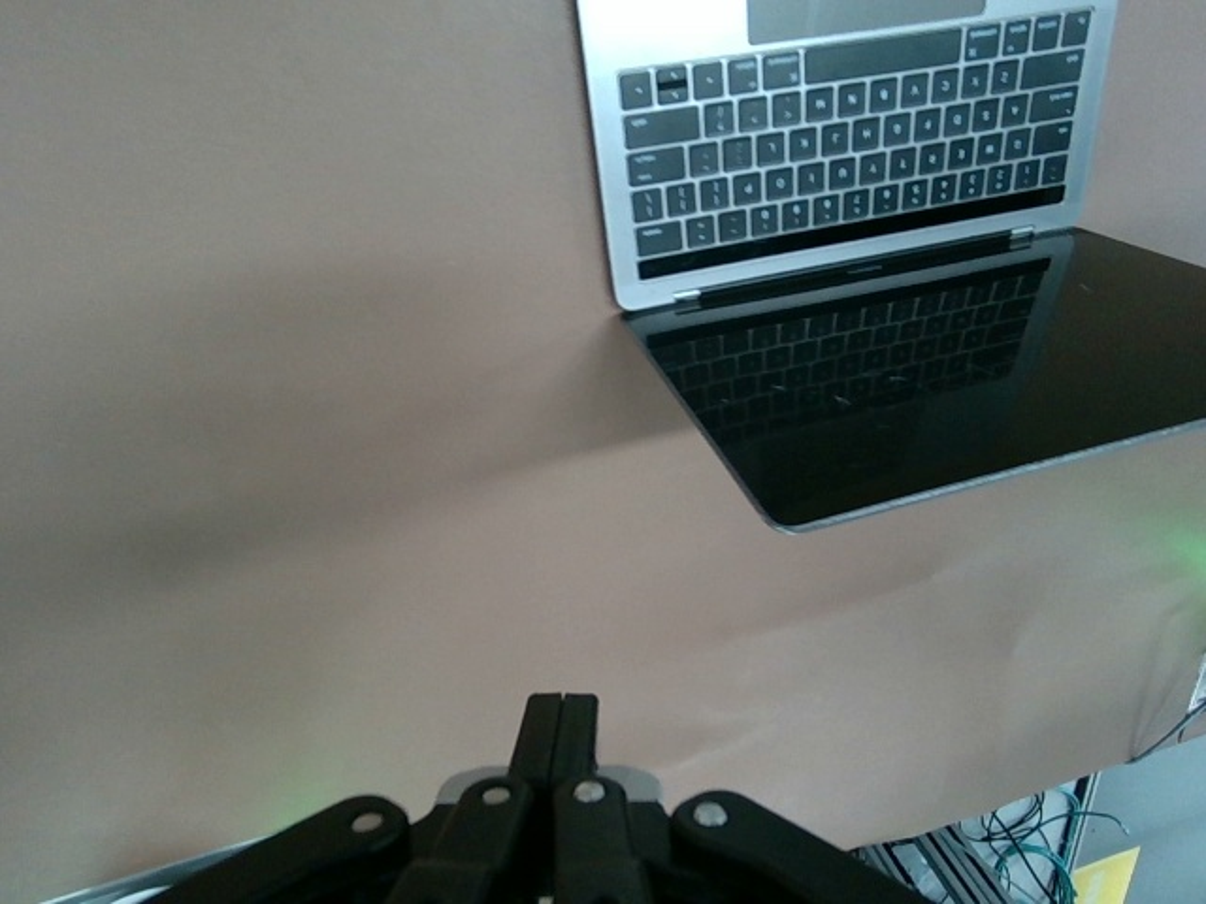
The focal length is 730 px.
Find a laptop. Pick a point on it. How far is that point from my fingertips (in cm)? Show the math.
Where the fingertips would meet: at (563, 736), depth ≈ 16.4 cm
Laptop: at (843, 183), depth ≈ 40.9 cm
Ahead = object depth − fingertip depth = 40.9 − 16.4 = 24.5 cm
Right of the fingertips ≈ 14.2 cm
Down from the fingertips ≈ -21.8 cm
Distance = √(ahead² + right² + down²) = √(24.5² + 14.2² + (-21.8)²) = 35.7 cm
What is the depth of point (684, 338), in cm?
37.7
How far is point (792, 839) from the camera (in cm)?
10.3
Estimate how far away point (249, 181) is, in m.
0.34
